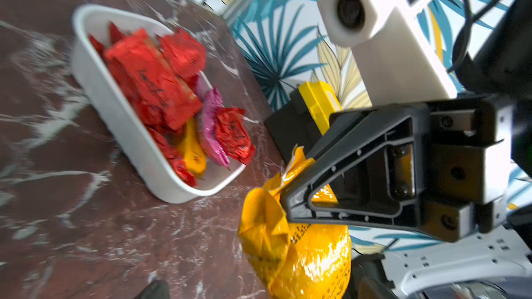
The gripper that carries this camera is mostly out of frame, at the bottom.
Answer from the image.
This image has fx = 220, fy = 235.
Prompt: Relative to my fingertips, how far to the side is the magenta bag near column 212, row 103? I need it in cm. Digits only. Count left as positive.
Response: 7.3

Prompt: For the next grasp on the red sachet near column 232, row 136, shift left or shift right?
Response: left

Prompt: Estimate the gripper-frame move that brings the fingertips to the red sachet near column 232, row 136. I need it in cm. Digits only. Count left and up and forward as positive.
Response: (4.7, -3.0, 25.7)

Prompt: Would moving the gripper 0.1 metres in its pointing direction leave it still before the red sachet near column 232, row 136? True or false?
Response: True.

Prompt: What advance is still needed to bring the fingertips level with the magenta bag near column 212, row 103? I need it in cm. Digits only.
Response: 25.9

